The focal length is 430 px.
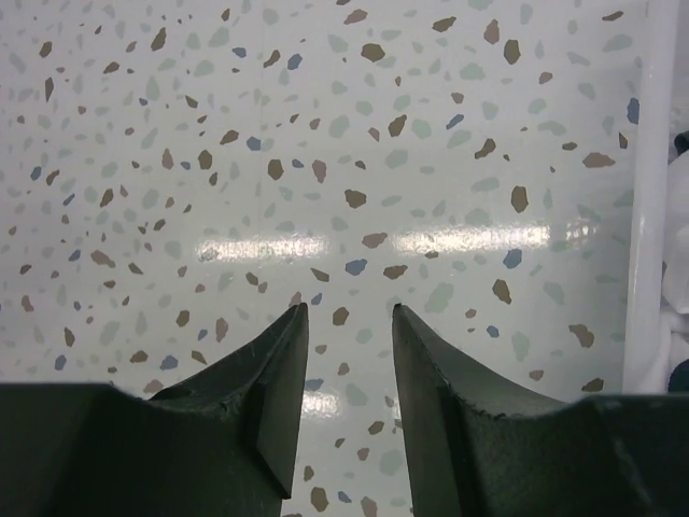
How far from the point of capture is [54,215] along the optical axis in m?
0.422

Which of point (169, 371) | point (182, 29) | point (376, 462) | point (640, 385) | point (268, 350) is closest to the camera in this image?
point (268, 350)

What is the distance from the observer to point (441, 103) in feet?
1.119

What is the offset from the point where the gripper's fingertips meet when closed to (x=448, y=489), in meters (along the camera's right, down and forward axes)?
(0.017, 0.019, -0.080)

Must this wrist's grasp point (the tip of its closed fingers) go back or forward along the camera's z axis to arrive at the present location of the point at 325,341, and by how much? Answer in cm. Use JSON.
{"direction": "forward", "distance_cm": 19.6}

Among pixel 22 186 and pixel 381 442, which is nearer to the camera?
pixel 381 442

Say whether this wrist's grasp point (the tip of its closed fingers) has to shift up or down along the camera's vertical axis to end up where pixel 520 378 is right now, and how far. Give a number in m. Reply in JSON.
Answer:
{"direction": "down", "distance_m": 0.065}

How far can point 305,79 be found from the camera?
0.371 m

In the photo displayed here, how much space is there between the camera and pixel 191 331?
1.228ft

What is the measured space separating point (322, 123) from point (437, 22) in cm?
12.6

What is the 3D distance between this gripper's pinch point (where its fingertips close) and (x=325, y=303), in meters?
0.200

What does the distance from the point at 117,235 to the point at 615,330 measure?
43.0 cm

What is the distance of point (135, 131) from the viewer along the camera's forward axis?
408 mm

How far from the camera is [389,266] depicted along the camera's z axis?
33.9 centimetres

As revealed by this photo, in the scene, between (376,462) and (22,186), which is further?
(22,186)

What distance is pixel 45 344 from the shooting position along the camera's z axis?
0.409m

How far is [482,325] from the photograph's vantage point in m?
0.318

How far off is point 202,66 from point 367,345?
0.300 meters

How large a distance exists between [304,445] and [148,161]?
0.972ft

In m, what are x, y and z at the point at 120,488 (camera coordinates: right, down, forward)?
(-0.021, 0.020, 0.037)

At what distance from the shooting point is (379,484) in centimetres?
32.5

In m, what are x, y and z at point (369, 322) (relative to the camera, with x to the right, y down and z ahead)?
(0.013, 0.046, 0.338)

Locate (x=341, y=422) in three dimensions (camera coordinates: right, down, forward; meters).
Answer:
(-0.009, 0.125, 0.336)

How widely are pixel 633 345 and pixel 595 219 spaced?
0.134m

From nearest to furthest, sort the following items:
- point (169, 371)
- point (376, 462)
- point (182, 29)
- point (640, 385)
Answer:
point (640, 385), point (376, 462), point (169, 371), point (182, 29)

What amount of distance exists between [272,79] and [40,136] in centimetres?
26.2

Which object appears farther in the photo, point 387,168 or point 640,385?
point 387,168
